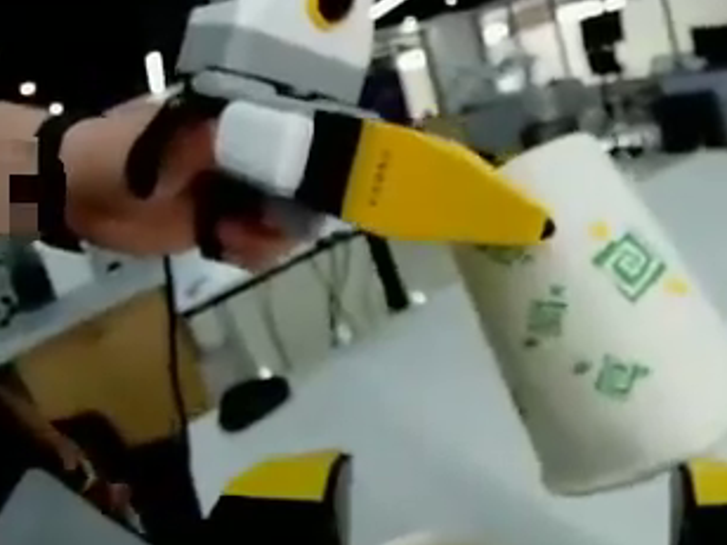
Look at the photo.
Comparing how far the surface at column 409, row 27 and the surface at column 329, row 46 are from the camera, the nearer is the surface at column 329, row 46.
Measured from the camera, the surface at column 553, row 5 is 4.92 m away.
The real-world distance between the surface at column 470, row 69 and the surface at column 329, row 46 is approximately 5.75 m.
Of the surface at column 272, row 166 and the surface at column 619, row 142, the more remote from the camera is the surface at column 619, row 142.
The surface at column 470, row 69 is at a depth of 5.35 m.
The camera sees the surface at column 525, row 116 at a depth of 5.00 m.
